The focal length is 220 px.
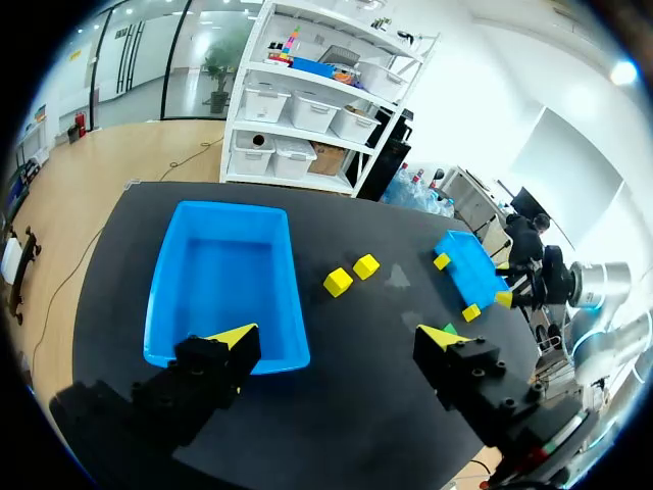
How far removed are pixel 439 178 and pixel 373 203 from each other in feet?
6.409

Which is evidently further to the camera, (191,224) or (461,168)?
(461,168)

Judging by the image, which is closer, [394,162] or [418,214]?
[418,214]

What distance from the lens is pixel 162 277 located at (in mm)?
183

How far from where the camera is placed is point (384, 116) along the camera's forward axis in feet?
5.143

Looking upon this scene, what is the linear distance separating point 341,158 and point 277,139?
1.873 feet

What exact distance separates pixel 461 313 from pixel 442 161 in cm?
242.4

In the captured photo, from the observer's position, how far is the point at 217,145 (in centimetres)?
182.7

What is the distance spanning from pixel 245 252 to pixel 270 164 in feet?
4.693

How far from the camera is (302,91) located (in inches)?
54.45

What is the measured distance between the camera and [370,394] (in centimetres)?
24.8

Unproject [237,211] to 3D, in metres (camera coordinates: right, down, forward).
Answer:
(-0.145, -0.055, 0.288)

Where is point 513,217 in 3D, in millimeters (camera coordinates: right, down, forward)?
(1707, -306, 1531)

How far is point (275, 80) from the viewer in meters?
1.281

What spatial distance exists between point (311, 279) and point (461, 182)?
308.8 cm

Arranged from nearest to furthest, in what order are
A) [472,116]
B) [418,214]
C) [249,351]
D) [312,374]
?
[249,351] → [312,374] → [418,214] → [472,116]

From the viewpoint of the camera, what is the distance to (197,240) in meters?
0.296

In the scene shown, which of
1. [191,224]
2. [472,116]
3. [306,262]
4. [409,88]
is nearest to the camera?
[191,224]

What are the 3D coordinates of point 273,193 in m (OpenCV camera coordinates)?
(-0.139, -0.125, 0.453)

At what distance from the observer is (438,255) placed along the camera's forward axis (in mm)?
555

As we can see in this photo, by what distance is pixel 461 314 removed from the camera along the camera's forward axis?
431mm

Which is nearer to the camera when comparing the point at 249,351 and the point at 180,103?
the point at 249,351

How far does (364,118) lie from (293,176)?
2.270 feet
